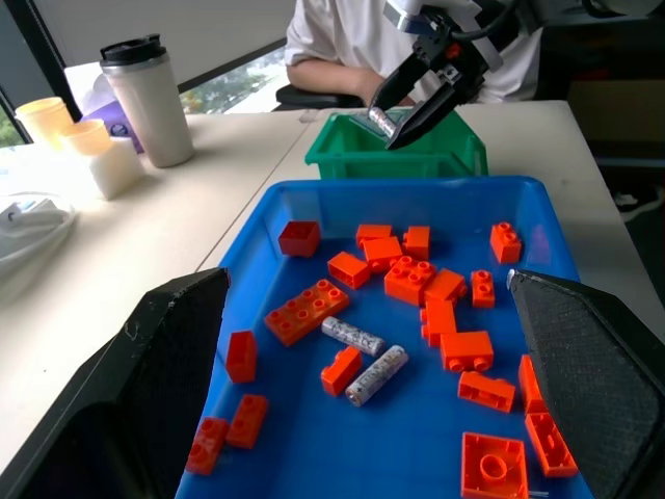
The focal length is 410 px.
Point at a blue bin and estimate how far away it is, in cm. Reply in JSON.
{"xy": [324, 447], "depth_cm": 23.4}
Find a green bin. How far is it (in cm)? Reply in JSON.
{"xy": [336, 142], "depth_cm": 44.5}
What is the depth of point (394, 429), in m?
0.236
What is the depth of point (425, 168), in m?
0.353
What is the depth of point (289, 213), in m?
0.379
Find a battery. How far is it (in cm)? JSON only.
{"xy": [384, 368], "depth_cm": 25.3}
